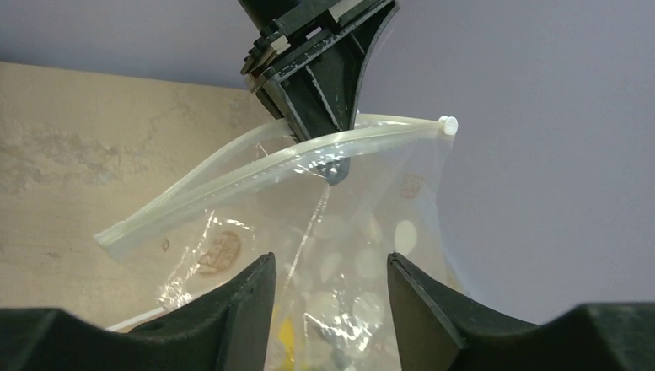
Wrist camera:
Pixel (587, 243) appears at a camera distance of 0.545 meters.
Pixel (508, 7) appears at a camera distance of 0.631 meters.
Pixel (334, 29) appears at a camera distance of 0.218 meters.
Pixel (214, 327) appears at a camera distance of 0.069 meters.
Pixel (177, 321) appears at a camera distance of 0.072 meters.
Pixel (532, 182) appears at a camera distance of 0.610 meters.
